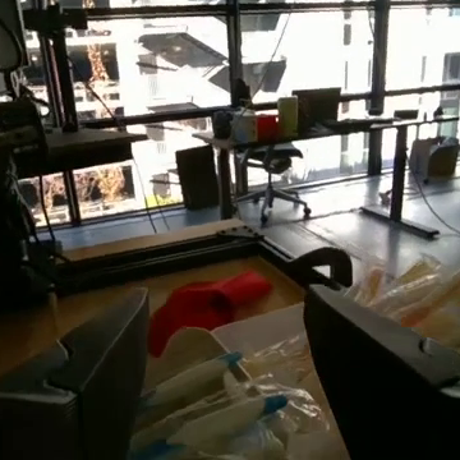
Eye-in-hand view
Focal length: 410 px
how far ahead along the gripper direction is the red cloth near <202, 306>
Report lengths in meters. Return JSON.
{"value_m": 0.302}

